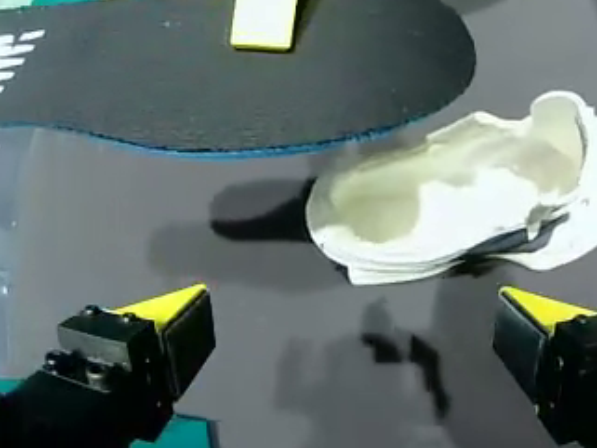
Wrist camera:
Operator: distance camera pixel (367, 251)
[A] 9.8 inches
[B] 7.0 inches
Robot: A
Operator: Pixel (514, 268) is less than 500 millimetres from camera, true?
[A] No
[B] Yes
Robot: B
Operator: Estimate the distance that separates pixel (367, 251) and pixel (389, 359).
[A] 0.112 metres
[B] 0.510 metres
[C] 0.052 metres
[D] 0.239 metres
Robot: A
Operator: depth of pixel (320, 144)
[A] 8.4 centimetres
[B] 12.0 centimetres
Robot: B
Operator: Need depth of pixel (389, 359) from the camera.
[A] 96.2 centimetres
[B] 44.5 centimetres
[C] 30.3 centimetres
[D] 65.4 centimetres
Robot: C
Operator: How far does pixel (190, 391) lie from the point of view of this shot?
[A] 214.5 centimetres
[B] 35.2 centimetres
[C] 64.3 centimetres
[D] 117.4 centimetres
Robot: B
